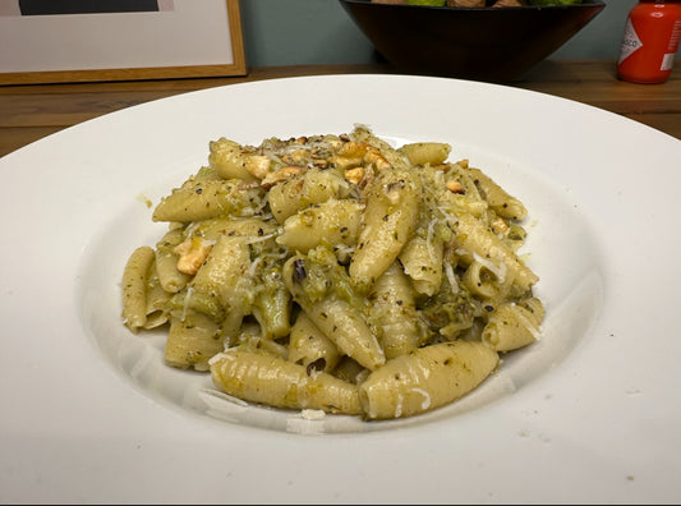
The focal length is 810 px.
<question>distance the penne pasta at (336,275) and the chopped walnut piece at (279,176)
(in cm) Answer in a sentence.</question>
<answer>The vector from the penne pasta at (336,275) to the chopped walnut piece at (279,176) has a length of 5.5 centimetres.</answer>
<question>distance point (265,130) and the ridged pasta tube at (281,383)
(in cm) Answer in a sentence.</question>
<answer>The vector from point (265,130) to the ridged pasta tube at (281,383) has a length of 17.4 centimetres.</answer>
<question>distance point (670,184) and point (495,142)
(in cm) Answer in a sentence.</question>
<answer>The vector from point (670,184) to point (495,142) has a length of 8.8 centimetres.</answer>
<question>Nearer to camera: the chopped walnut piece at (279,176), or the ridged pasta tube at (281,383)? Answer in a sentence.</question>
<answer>Between the chopped walnut piece at (279,176) and the ridged pasta tube at (281,383), the one that comes first in depth is the ridged pasta tube.</answer>
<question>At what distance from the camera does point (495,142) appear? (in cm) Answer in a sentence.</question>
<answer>From the lens, point (495,142) is about 38.0 centimetres away.</answer>
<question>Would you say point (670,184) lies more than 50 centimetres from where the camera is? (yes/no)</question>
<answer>No</answer>
